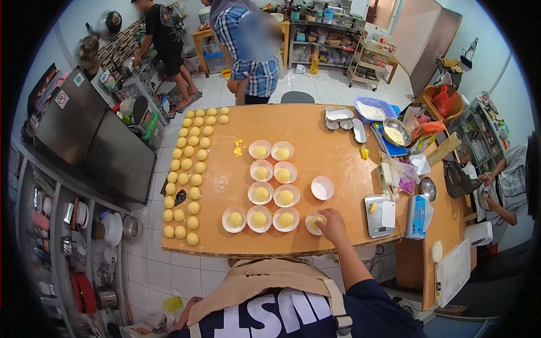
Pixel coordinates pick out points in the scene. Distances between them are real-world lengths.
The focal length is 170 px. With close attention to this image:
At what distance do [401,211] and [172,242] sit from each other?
99.3cm

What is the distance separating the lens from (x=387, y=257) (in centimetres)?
113.7

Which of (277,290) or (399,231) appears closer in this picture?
(277,290)

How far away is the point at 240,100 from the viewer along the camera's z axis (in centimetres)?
93.1

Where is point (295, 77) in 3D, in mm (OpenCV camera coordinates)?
(281, -1333, 2079)

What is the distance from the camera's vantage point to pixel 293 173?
0.69 meters

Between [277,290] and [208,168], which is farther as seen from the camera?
[208,168]

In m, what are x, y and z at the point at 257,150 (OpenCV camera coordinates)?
(-0.072, -0.105, 0.729)

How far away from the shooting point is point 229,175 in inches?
27.62

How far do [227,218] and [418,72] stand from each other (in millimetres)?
3658

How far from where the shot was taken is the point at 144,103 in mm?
1198

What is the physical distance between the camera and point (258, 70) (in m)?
0.77

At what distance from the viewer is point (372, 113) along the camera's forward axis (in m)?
0.83

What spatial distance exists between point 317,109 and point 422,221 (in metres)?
0.73

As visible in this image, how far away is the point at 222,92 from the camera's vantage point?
192.6 cm

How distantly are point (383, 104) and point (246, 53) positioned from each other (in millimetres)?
792

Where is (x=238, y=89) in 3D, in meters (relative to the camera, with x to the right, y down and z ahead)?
(-0.206, -0.485, 0.881)

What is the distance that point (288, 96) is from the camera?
4.037 ft

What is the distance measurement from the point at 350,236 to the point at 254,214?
0.37 metres

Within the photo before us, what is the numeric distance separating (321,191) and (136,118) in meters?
1.64
